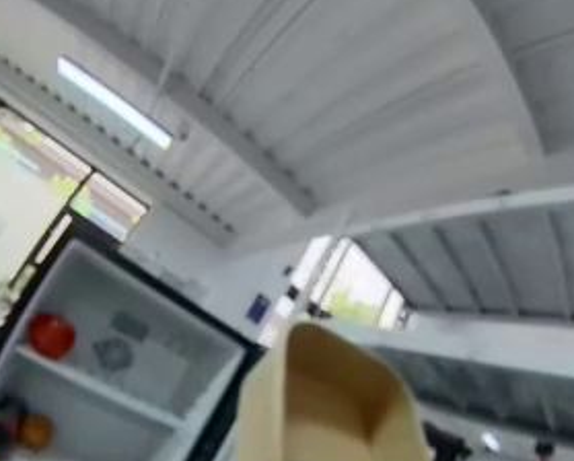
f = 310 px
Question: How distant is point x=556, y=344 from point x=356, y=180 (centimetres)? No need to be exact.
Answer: Looks like 183 cm.

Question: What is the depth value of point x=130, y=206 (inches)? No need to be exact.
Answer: I'd say 150 in.

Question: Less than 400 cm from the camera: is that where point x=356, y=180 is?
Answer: yes

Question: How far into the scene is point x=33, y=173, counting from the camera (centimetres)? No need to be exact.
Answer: That's 325 cm.

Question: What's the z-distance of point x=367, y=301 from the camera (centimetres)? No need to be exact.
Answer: Roughly 413 cm from the viewpoint.

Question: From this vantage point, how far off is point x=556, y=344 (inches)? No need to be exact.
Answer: 33 in or so.

